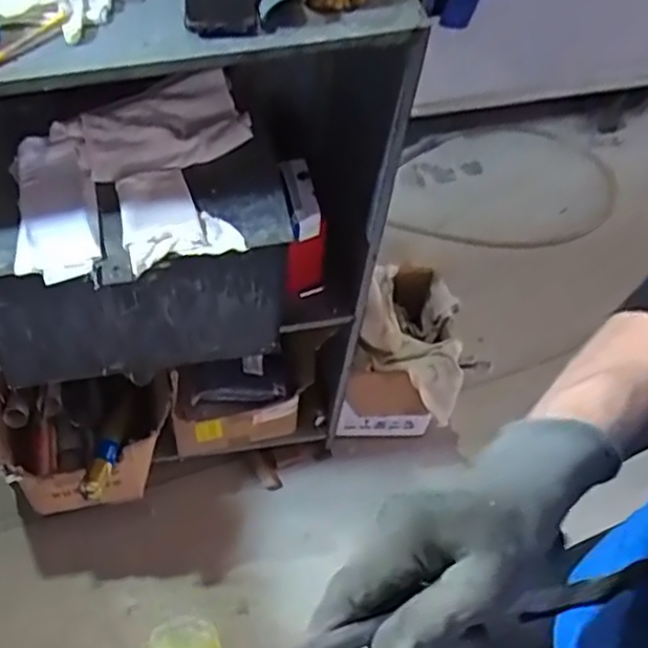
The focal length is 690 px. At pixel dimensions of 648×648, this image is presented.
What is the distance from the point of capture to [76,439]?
1349mm

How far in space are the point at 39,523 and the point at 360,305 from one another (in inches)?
32.40

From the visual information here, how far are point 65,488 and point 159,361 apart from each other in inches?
15.62

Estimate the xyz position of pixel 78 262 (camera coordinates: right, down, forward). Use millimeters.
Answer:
(-321, -78, 891)

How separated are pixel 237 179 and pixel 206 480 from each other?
2.176 ft

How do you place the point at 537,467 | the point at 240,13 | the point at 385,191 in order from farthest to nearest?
the point at 385,191 → the point at 240,13 → the point at 537,467

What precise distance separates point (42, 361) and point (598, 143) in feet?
5.817

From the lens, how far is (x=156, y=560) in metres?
1.348

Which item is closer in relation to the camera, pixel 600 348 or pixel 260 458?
pixel 600 348

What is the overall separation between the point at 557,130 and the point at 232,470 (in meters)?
1.409

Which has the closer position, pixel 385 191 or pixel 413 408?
pixel 385 191

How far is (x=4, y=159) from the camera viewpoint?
1.052 meters

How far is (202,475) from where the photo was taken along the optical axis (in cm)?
148.2

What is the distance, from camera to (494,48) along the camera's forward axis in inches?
73.69

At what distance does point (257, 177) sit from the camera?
3.860 ft

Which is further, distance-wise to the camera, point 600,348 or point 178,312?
point 178,312

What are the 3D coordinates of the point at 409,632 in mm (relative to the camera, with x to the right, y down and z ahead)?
(41, 150, 324)

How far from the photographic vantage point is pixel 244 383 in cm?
134.3

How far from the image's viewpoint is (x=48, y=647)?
1228mm

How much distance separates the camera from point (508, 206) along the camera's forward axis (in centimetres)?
212.1

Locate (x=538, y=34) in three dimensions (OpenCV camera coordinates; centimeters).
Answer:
(47.2, -64.5, 190.5)

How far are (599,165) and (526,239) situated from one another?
310 mm

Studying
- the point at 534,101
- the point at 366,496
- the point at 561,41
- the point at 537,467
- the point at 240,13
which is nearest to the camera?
the point at 537,467
